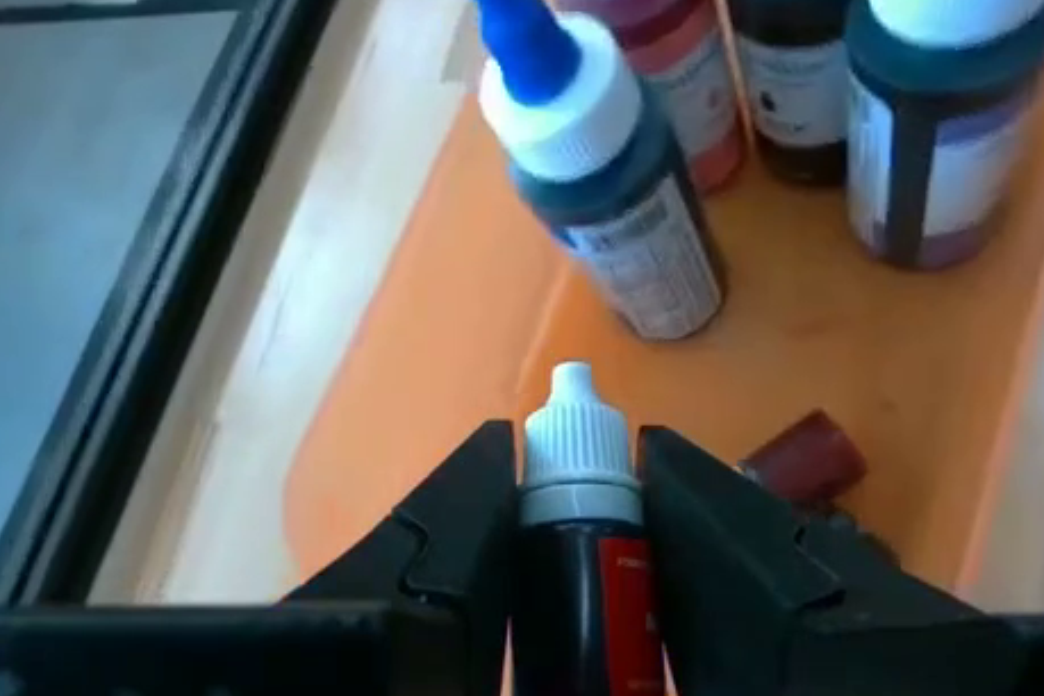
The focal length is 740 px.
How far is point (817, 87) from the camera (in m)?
0.16
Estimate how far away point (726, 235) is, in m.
0.21
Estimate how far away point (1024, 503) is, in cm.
16.2
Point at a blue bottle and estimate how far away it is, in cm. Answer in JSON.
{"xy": [576, 121], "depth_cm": 12.7}
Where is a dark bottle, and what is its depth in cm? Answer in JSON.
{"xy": [587, 635], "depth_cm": 8.4}
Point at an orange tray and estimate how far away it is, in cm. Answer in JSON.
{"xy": [885, 344], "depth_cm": 18.4}
